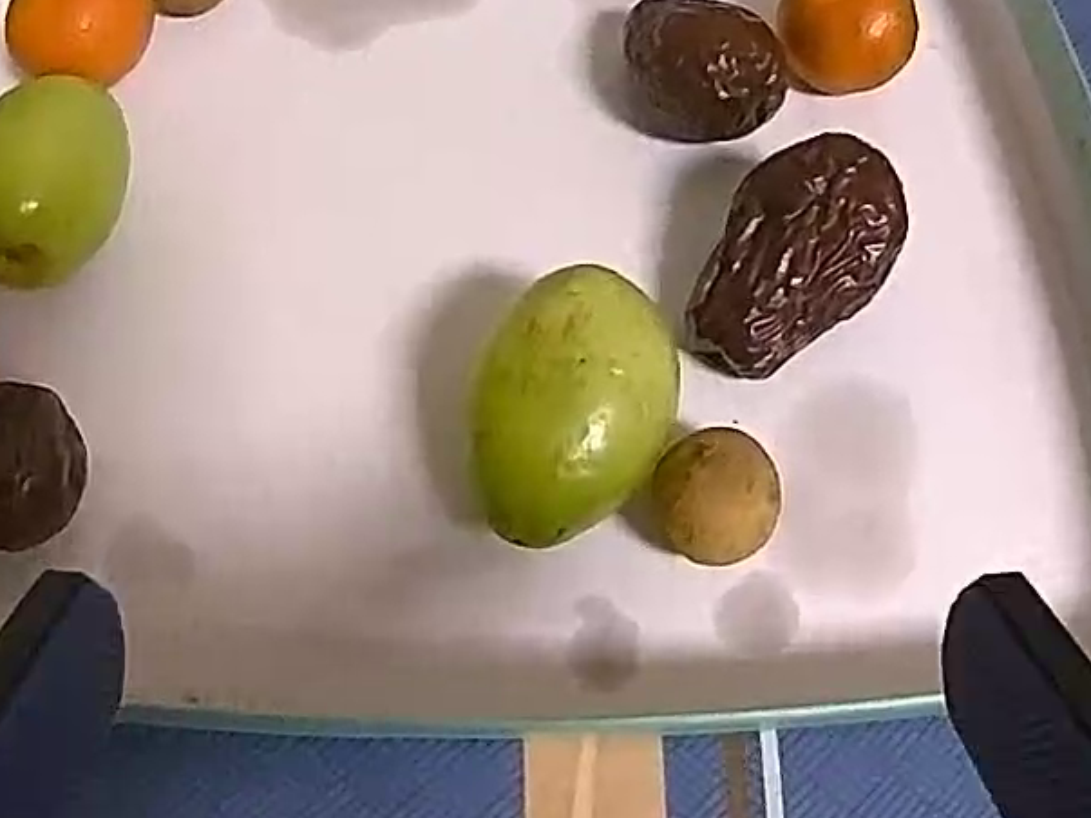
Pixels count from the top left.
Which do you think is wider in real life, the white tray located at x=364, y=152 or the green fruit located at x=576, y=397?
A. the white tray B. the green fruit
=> A
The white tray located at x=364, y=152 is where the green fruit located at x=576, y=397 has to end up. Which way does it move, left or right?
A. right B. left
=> B
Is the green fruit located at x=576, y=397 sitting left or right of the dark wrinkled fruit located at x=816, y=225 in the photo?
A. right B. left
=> B
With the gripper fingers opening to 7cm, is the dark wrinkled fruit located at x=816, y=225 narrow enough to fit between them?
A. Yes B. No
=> A
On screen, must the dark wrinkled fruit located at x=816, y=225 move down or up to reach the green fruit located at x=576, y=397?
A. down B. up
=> A
